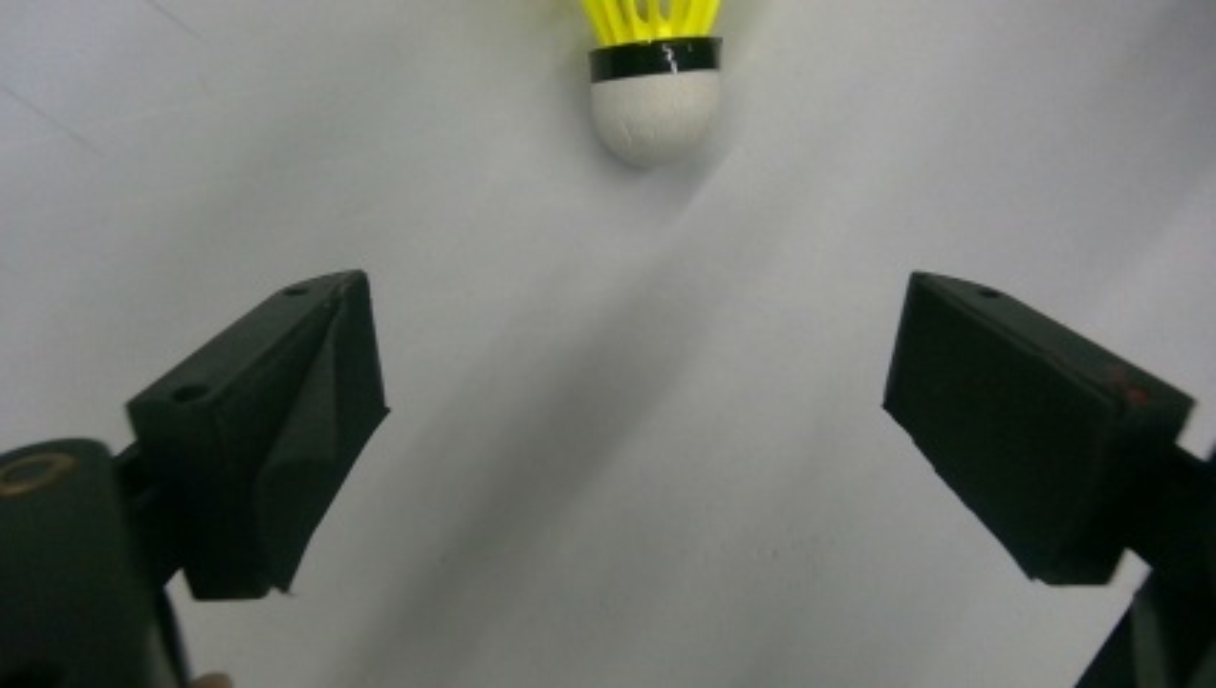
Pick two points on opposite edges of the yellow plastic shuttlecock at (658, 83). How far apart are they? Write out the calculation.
Real size ≈ 2.5 cm
Edges: (592, 83), (718, 83)
Size in pixels = 718 - 592 = 126 px
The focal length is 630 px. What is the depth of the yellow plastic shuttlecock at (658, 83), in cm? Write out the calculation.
Distance from the camera = focal length · real size / size in pixels = 630 · 2.5 / 126 = 12.5 cm
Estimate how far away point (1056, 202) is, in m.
0.17
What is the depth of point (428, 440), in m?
0.14
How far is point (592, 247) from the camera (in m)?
0.14
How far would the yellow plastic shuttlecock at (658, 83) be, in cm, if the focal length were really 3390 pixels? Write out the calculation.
Distance from the camera = focal length · real size / size in pixels = 3390 · 2.5 / 126 = 67.3 cm
